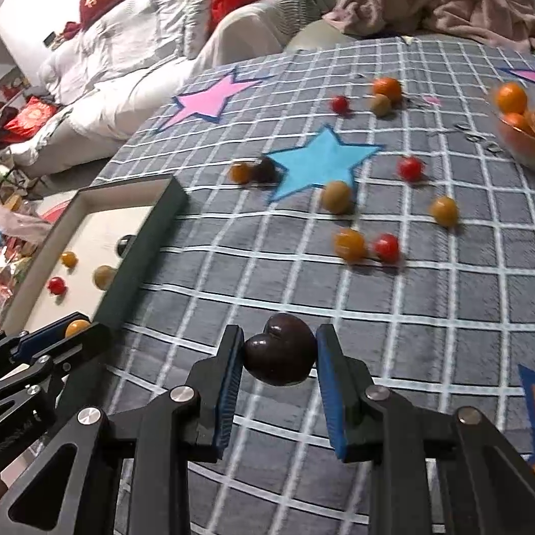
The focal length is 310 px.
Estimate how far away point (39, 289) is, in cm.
33.8
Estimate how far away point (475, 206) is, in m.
0.218
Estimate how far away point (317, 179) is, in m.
0.291
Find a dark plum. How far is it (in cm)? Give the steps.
Location: (279, 355)
Endpoints: (262, 332), (307, 377)
Span in pixels = √((307 - 262)² + (377 - 332)²) = 64 px
Actual span ≈ 2.4 cm
Depth = focal length · actual span / span in pixels = 310 · 2.4 / 64 = 11.6 cm
